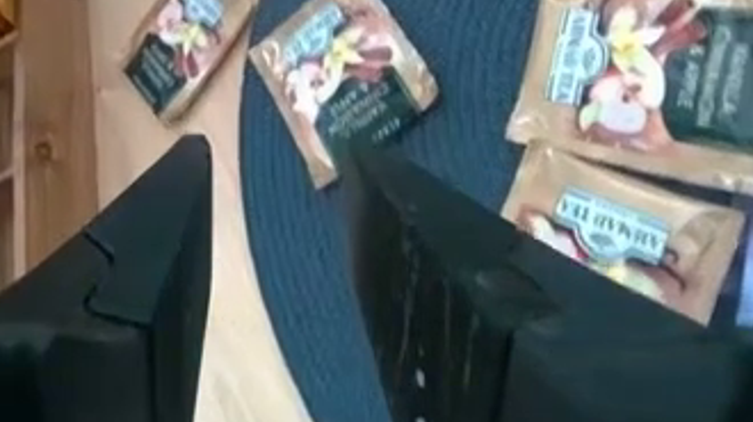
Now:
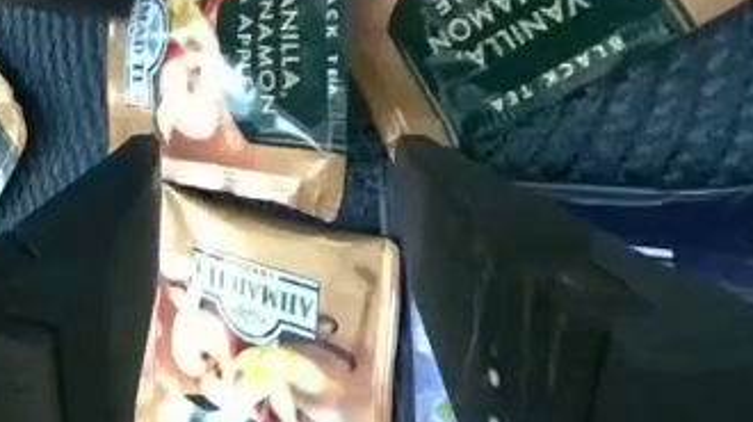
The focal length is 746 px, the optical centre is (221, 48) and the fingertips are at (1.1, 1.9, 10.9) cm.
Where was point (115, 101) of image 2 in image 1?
[529, 91]
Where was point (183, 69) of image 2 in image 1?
[620, 85]
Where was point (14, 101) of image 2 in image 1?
[427, 73]
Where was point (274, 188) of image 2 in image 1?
[692, 174]
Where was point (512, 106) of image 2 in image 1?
out of view
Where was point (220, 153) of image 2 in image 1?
[640, 145]
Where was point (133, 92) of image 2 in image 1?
[557, 91]
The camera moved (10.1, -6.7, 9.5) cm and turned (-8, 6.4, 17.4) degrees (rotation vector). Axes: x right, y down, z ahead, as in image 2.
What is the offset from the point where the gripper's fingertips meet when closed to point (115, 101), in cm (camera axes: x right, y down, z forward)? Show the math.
In image 1: (529, 91)
Lens distortion: small
With the camera's turn undone = (529, 91) rotated by (8, -6.4, -17.4) degrees = (422, -91)
Parallax in x = 422 - 115 = 307 px
Pixels from centre = 422 - 221 = 201 px
Depth = (focal length * move right - pixels from centre * move ahead) / parallax = (746 * 10.1 - 201 * 9.5) / 307 = (7534.6 - 1909.5) / 307 = 5625.1 / 307 = 18.3 cm
Right of the camera = (x - centre x) * depth / focal length = (115 - 221) * 18.3 / 746 = -2.6 cm
Down from the camera = (y - centre y) * depth / focal length = (101 - 48) * 18.3 / 746 = 1.3 cm
From the fingertips = (right, down, depth) - fingertips = (-2.6, 1.3, 18.3) - (1.1, 1.9, 10.9) = (-3.7, -0.6, 7.4) cm
Between the fingers? no
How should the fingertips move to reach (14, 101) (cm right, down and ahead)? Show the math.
In image 1: (427, 73)
Lens distortion: small
With the camera's turn undone = (427, 73) rotated by (8, -6.4, -17.4) degrees = (325, -79)
Parallax in x = 325 - 14 = 311 px
Pixels from centre = 325 - 221 = 104 px
Depth = (focal length * move right - pixels from centre * move ahead) / parallax = (746 * 10.1 - 104 * 9.5) / 311 = (7534.6 - 988) / 311 = 6546.6 / 311 = 21.1 cm
Right of the camera = (x - centre x) * depth / focal length = (14 - 221) * 21.1 / 746 = -5.9 cm
Down from the camera = (y - centre y) * depth / focal length = (101 - 48) * 21.1 / 746 = 1.5 cm
From the fingertips = (right, down, depth) - fingertips = (-5.9, 1.5, 21.1) - (1.1, 1.9, 10.9) = (-7.0, -0.4, 10.2) cm
Between the fingers? no
